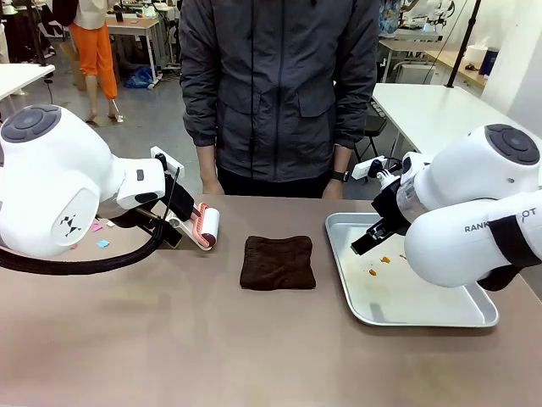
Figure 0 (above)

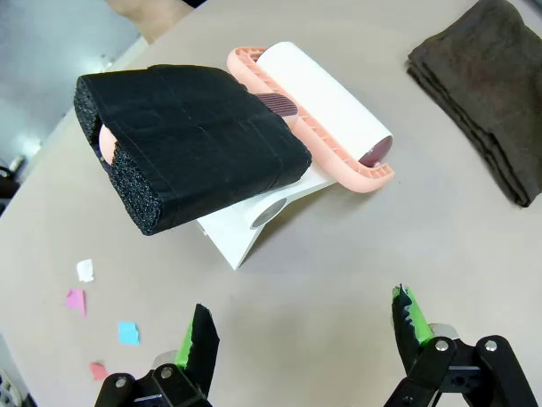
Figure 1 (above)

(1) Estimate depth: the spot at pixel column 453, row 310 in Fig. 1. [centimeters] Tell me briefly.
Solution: It's about 21 cm away.
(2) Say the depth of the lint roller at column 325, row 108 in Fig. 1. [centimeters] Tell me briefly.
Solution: About 19 cm.
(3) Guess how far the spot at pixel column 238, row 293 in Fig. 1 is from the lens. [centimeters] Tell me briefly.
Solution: Looks like 24 cm.
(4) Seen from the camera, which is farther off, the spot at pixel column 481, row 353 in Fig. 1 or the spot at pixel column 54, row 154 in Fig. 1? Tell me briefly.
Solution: The spot at pixel column 54, row 154 in Fig. 1 is the farther one.
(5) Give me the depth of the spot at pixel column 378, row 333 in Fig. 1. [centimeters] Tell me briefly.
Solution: About 22 cm.
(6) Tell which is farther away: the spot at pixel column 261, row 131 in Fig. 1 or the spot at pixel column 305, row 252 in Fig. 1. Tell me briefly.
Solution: The spot at pixel column 305, row 252 in Fig. 1 is the farther one.
